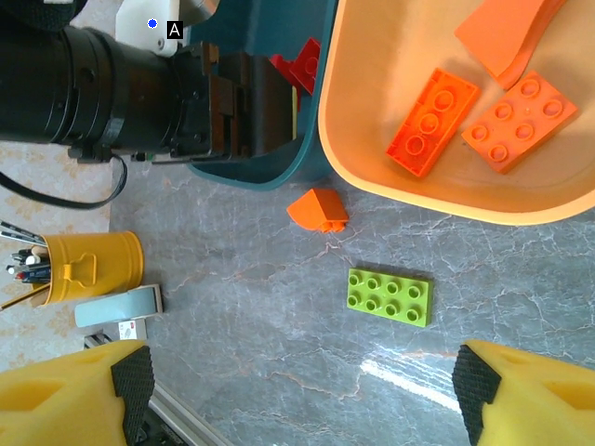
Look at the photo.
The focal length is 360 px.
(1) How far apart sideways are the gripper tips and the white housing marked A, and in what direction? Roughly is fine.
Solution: Left: 8 cm.
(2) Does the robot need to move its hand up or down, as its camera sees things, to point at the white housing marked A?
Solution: Up.
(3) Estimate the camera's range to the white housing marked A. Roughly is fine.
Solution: ~20 cm.
